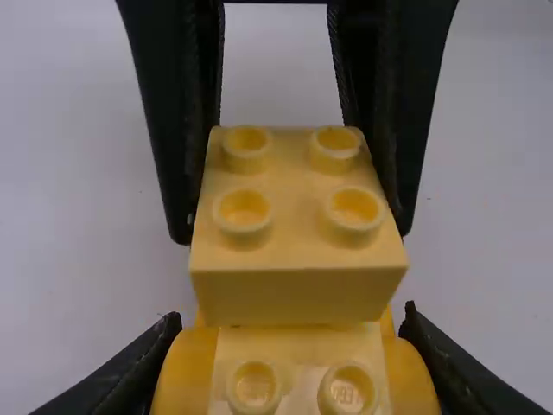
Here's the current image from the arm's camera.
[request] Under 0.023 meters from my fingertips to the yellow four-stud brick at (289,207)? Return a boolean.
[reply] false
